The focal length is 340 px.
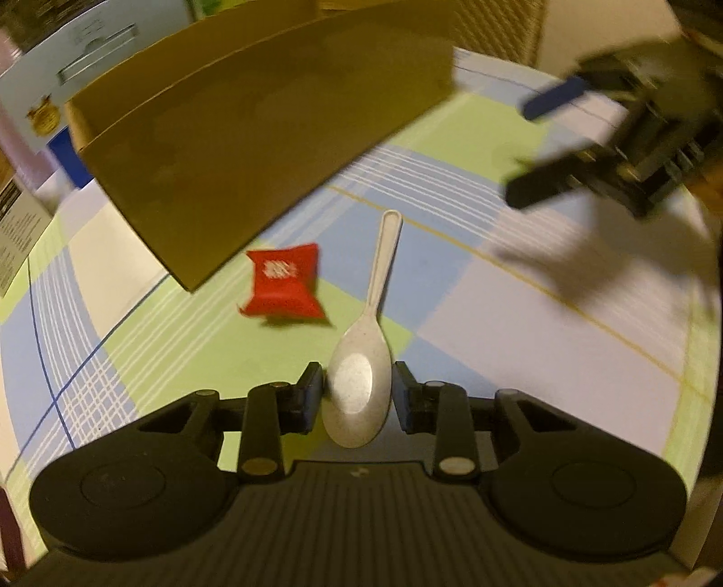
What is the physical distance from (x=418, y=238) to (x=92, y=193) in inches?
15.59

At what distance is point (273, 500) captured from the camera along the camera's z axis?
1.97 inches

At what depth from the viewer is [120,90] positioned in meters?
0.23

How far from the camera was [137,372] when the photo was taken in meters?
0.18

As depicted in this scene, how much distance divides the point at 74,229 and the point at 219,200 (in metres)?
0.26

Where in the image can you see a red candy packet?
[284, 286]

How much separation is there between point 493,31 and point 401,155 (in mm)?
745

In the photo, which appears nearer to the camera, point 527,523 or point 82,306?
point 527,523

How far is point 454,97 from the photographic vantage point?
0.32 metres

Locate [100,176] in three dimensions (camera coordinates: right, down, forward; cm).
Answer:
(-12.5, -5.4, 12.0)

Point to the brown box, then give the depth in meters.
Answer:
(253, 149), 0.186 meters

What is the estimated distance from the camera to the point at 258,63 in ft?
0.49

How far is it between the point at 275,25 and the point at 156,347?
38.3cm

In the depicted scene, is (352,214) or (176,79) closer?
(352,214)

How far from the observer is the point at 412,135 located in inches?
11.28

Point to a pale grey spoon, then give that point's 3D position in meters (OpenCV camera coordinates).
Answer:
(368, 356), at (0.004, 0.032, 0.158)

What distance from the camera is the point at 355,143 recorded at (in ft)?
0.83

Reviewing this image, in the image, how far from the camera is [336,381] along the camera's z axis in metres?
0.15

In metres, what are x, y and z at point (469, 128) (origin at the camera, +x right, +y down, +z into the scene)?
(0.106, -0.156, 0.287)

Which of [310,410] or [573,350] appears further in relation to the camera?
[573,350]
